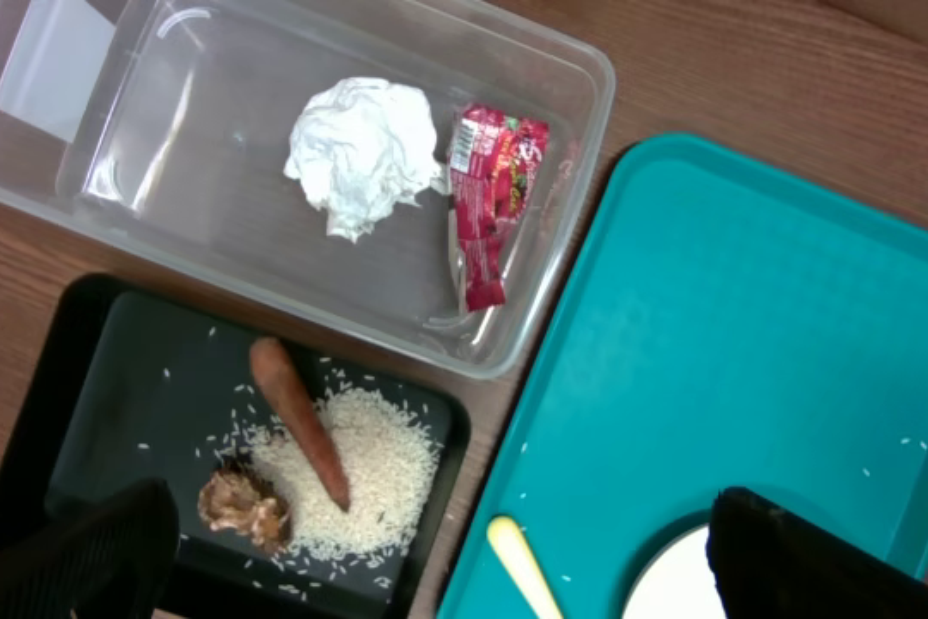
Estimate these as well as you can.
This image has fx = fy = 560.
- remaining gripper advance to the rice at pixel (380, 439)?
- Approx. 23.5cm
- The gripper must shift which way to line up with the teal tray at pixel (765, 360), left or right?
- Right
- In this picture, the rice at pixel (380, 439) is left of the gripper or right?
- Left
- how far the shallow black tray at pixel (105, 404) from gripper fingers
- Approx. 37.1cm
- Please find the distance between the smooth brown sausage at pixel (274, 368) and the gripper's fingertips.
- Approx. 28.6cm
